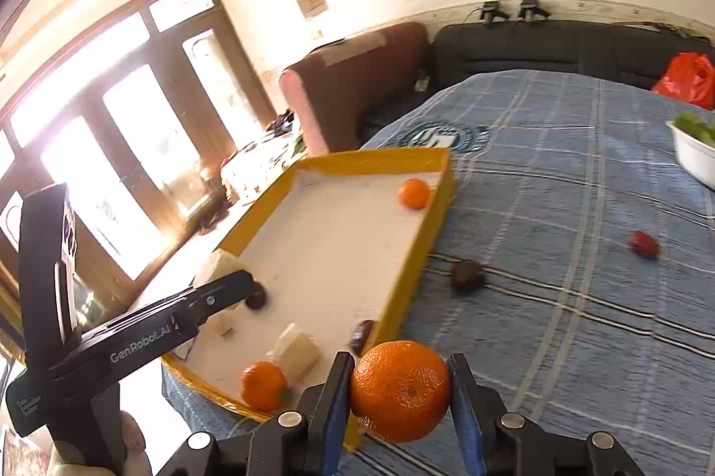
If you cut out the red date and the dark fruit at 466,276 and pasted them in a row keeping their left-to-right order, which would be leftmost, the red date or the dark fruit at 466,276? The dark fruit
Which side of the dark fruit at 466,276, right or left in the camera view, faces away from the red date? Left
